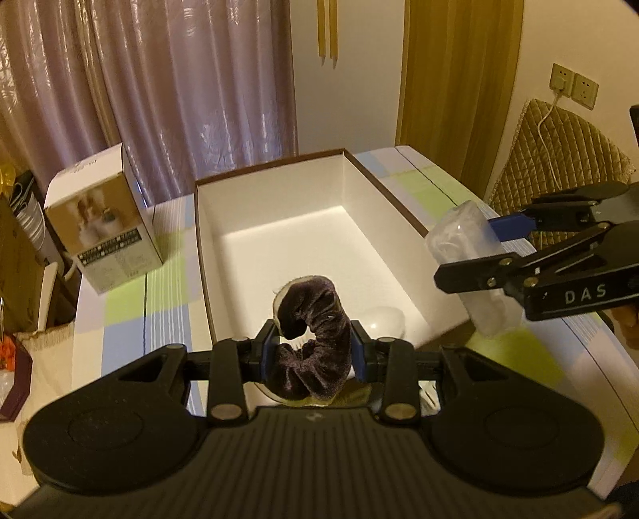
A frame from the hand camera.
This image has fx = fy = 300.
Query: Depth of the velvet scrunchie from the viewer? Use a full sentence.
Result: From where the picture was taken, the velvet scrunchie is about 12.8cm away.
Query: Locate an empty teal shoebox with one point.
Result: I'd need a view that shows the empty teal shoebox, and this one doesn't.
